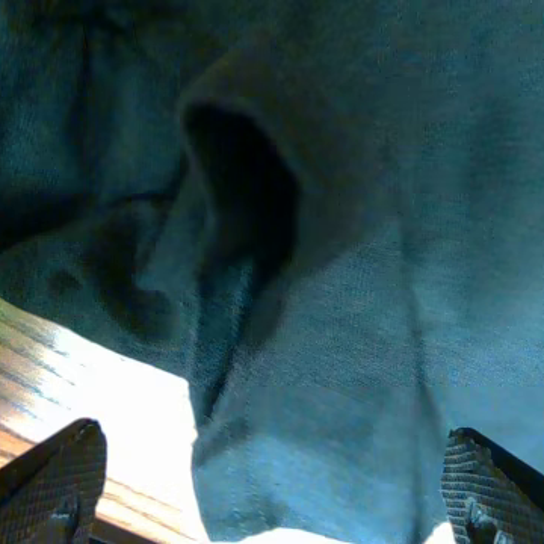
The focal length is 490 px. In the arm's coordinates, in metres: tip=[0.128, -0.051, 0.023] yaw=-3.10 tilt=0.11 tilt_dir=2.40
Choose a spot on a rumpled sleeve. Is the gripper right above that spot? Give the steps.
Rumpled sleeve: at (307, 377)
Going straight down, the gripper lands at: (265, 345)
Gap right in the picture ≈ 0.011 m
Gap up in the picture ≈ -0.012 m
Picture right, in the arm's axes = (cos(yaw), sin(yaw)) = (cos(-3.10), sin(-3.10)) = (-0.999, -0.042)
Picture up, in the arm's axes = (-sin(yaw), cos(yaw)) = (0.042, -0.999)
Move = gap right × picture right + gap up × picture up = 0.011 × (-0.999, -0.042) + (-0.012) × (0.042, -0.999) = (-0.011, 0.012) m
Goal = tip + move = (0.128, -0.051) + (-0.011, 0.012) = (0.117, -0.039) m
Length of the move = √((-0.011)² + 0.012²) = 0.016 m
Lined up (within 0.02 m)? 0.016 < 0.02, so yes
